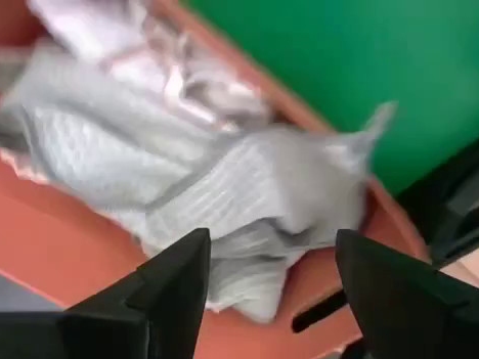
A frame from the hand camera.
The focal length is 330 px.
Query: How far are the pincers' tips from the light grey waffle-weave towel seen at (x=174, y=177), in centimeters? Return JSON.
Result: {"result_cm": 10}
